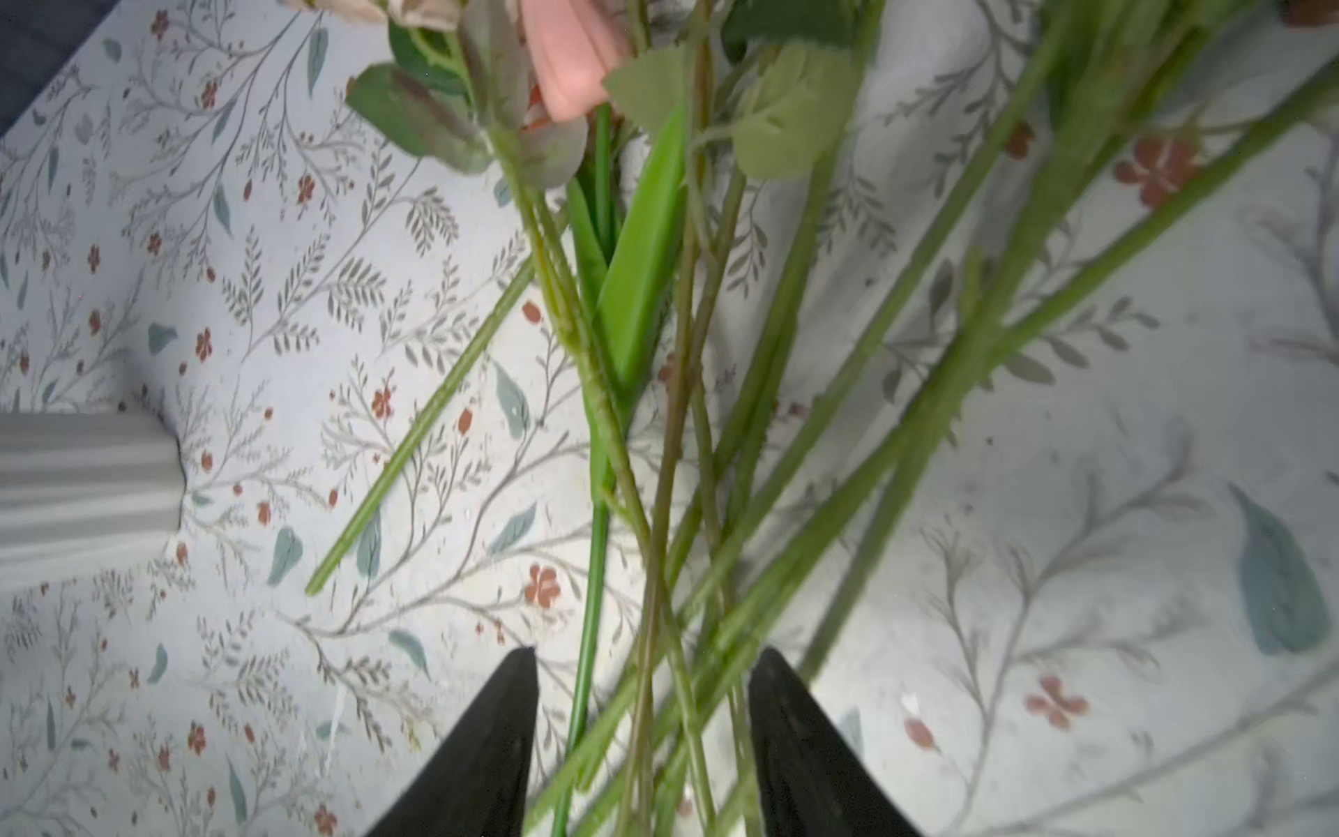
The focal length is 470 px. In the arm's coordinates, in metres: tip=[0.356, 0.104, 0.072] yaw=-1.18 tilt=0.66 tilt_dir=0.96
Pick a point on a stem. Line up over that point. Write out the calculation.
Stem: at (429, 413)
Spot straight below the gripper: (695, 611)
Error right in the image ≈ -0.114 m
Error up in the image ≈ 0.057 m
Image right, in the arm's axes = (cos(yaw), sin(yaw)) = (cos(-1.18), sin(-1.18)) = (0.381, -0.925)
Image up, in the arm's axes = (-sin(yaw), cos(yaw)) = (0.925, 0.381)
Move = error right × image right + error up × image up = -0.114 × (0.381, -0.925) + 0.057 × (0.925, 0.381) = (0.009, 0.127) m
Target = tip + move = (0.356, 0.104) + (0.009, 0.127) = (0.365, 0.231) m
Length of the move = √(0.009² + 0.127²) = 0.127 m
Already lined up (within 0.02 m)? 0.127 ≥ 0.02, so no
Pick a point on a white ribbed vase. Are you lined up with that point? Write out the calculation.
White ribbed vase: at (91, 472)
Spot straight below the gripper: (695, 611)
Error right in the image ≈ -0.304 m
Error up in the image ≈ 0.033 m
Image right, in the arm's axes = (cos(yaw), sin(yaw)) = (cos(-1.18), sin(-1.18)) = (0.381, -0.925)
Image up, in the arm's axes = (-sin(yaw), cos(yaw)) = (0.925, 0.381)
Move = error right × image right + error up × image up = -0.304 × (0.381, -0.925) + 0.033 × (0.925, 0.381) = (-0.085, 0.294) m
Target = tip + move = (0.356, 0.104) + (-0.085, 0.294) = (0.271, 0.398) m
Length of the move = √((-0.085)² + 0.294²) = 0.306 m
Lined up (within 0.02 m)? 0.306 ≥ 0.02, so no
